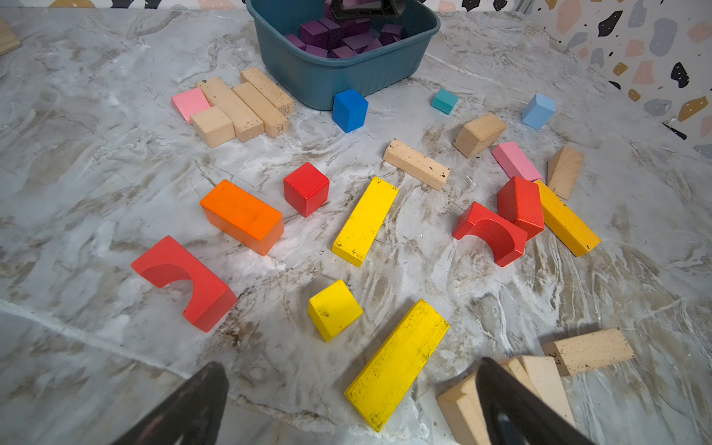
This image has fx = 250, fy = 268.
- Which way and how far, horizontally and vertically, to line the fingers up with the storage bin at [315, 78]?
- left 38 mm and up 103 mm
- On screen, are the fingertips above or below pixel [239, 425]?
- above
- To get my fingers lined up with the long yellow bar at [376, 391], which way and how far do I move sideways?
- right 16 mm
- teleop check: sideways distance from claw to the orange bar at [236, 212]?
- left 88 mm
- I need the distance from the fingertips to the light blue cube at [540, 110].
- 434 mm
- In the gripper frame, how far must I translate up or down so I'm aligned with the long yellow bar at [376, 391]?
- down 74 mm
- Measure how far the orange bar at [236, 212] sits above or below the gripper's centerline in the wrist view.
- up 13 mm
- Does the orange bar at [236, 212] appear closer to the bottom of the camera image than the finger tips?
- no
